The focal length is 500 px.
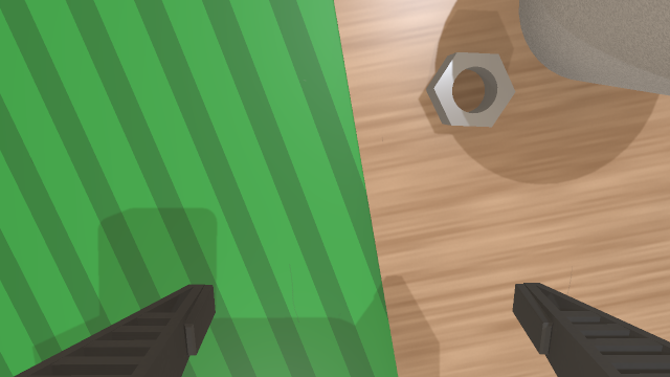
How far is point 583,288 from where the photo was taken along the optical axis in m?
0.206

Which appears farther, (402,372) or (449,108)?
(402,372)

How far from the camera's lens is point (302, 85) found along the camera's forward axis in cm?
18.9

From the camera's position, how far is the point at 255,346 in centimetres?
20.6

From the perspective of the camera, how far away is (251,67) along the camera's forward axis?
0.187m

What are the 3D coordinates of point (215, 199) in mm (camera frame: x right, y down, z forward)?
(-47, 4, 195)

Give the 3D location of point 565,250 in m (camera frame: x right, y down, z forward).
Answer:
(0.094, 0.025, 0.203)

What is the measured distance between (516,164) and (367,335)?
0.302 ft

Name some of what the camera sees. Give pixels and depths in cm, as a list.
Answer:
- nut (490, 79): 18.1 cm

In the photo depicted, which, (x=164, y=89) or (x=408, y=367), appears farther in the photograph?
(x=408, y=367)

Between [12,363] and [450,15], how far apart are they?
0.223 m

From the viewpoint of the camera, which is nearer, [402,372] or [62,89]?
[62,89]

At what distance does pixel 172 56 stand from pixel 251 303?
0.333ft

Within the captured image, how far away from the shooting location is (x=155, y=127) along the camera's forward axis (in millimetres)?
189

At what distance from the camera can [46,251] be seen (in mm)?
196

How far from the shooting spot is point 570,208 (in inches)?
7.86

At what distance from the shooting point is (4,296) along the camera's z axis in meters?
0.198

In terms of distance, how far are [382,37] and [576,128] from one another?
0.276 feet
